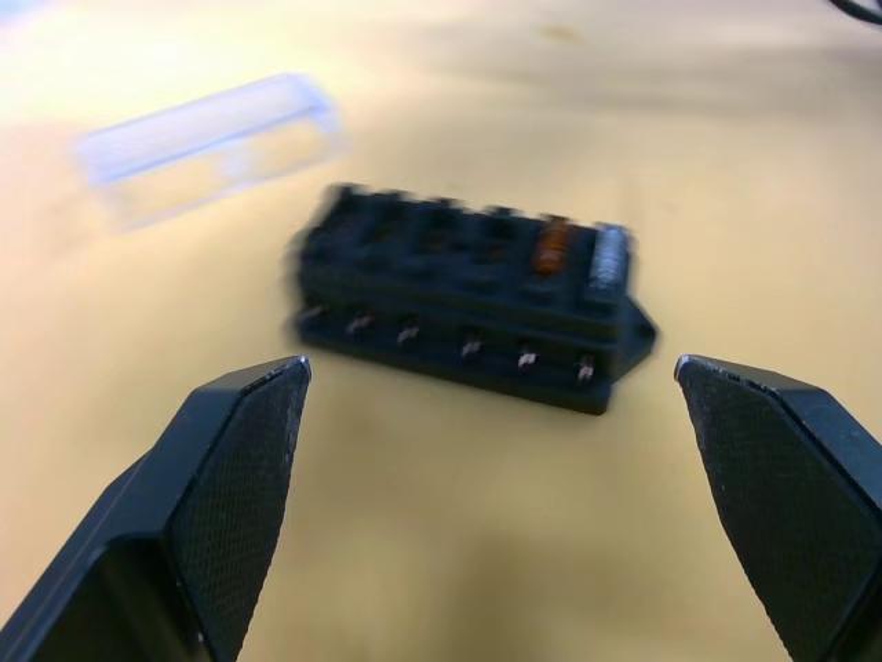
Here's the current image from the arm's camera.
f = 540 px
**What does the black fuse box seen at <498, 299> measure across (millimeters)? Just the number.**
51

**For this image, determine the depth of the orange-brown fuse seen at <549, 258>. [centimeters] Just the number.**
14.4

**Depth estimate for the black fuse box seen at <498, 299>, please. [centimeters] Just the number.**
13.9

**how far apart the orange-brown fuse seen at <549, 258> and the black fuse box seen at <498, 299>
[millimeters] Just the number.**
19

